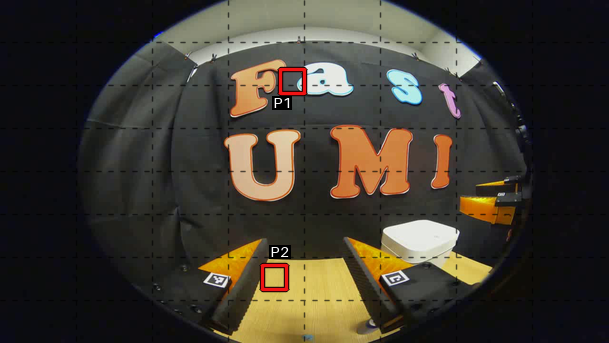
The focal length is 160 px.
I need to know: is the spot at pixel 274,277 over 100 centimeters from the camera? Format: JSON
{"answer": false}
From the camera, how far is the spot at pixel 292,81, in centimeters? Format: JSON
{"answer_cm": 60.4}
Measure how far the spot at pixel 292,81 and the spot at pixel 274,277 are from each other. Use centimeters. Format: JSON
{"answer_cm": 102.2}
